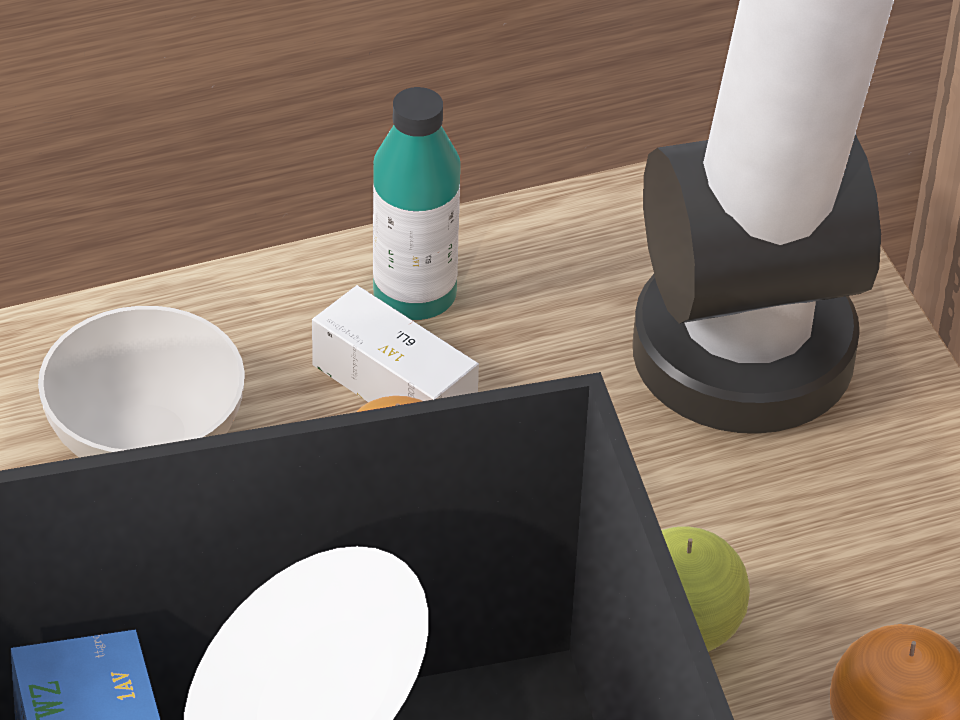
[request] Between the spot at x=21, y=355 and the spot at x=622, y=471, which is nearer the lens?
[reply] spot at x=622, y=471
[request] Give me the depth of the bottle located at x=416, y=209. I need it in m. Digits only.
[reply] 1.87
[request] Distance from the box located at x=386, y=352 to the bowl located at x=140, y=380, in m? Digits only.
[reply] 0.15
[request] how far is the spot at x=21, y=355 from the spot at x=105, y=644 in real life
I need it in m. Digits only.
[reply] 0.37
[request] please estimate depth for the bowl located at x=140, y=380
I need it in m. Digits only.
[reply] 1.88
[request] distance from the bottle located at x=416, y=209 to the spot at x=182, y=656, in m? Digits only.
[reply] 0.34
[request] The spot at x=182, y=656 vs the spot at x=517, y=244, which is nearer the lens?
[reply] spot at x=182, y=656
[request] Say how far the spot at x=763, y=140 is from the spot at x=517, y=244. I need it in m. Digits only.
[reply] 0.31
